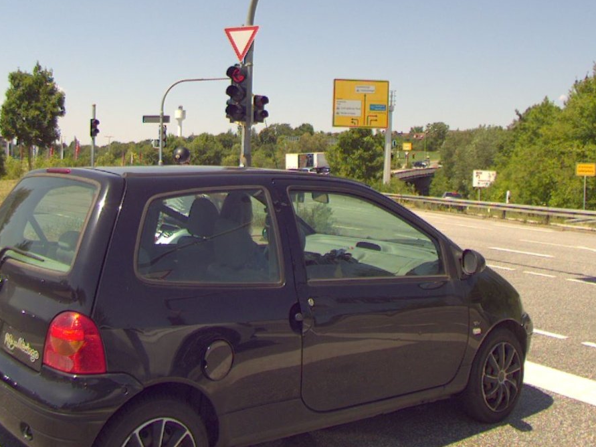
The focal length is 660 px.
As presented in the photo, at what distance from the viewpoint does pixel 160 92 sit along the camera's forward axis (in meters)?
32.7

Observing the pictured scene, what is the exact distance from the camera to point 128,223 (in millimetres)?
2578

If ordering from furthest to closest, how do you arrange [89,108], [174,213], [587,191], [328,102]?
1. [328,102]
2. [587,191]
3. [89,108]
4. [174,213]

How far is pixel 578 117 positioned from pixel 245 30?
1376 inches

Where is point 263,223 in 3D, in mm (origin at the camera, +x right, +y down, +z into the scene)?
(-172, -3, 3087)

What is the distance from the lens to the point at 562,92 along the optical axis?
50545 mm

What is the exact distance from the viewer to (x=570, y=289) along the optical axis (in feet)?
30.1

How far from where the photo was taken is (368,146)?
6093cm

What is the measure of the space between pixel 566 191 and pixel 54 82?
1319 inches

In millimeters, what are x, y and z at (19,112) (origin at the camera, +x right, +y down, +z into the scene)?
(-19144, -7199, 42643)

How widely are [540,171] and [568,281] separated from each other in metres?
39.5

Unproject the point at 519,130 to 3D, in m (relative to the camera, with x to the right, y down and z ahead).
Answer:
(22.23, -9.34, 70.73)

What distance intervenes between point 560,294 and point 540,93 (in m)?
66.2

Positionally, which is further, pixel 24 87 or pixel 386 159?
pixel 386 159

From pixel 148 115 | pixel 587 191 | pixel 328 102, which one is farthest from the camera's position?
pixel 328 102

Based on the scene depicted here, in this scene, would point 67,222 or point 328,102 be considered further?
point 328,102

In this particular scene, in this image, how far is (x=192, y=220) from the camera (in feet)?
12.9

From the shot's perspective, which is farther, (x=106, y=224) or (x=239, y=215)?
(x=239, y=215)

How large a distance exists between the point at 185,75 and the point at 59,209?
31.7 meters

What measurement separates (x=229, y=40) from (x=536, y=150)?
37272 millimetres

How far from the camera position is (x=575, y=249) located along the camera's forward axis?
592 inches

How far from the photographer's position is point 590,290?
30.3ft

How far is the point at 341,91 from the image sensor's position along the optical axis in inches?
1967
